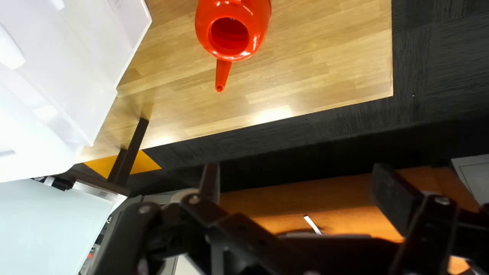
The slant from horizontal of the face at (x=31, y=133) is 50 deg.
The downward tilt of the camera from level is 39 deg.
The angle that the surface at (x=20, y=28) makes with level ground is 81 deg.
